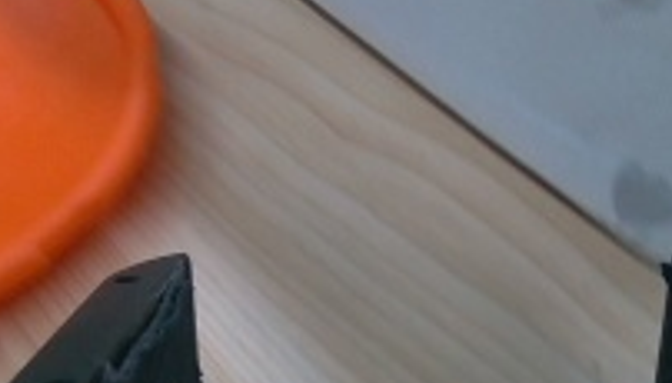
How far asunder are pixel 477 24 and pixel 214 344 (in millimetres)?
103

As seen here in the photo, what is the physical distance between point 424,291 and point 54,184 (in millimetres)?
97

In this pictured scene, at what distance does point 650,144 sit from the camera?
16.4 cm

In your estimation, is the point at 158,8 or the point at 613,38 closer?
the point at 613,38

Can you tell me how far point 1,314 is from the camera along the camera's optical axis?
18.0 cm

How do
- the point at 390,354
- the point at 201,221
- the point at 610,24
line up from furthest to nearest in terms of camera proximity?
the point at 201,221 → the point at 390,354 → the point at 610,24

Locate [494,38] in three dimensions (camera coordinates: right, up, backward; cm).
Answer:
(4.0, 3.8, -18.3)

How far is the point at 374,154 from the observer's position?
209mm

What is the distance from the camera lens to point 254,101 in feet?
0.723

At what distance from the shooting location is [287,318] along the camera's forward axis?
0.180 meters

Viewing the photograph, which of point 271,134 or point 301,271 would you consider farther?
point 271,134

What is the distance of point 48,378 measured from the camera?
0.221ft

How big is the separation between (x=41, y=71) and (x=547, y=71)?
0.453 feet

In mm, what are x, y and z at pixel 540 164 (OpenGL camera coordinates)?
(56, 7, -196)

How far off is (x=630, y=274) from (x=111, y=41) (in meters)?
0.155

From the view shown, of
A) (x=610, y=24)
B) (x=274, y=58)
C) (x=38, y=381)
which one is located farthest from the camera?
(x=274, y=58)

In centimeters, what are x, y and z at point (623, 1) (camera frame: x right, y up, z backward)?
(5.9, 3.9, -14.8)

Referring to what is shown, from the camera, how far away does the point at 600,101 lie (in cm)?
16.7

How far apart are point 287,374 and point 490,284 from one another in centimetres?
5.7

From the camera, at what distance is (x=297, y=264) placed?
0.188m

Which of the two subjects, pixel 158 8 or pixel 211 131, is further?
pixel 158 8

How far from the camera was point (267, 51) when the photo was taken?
232mm

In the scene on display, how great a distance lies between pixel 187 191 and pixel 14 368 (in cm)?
6.2
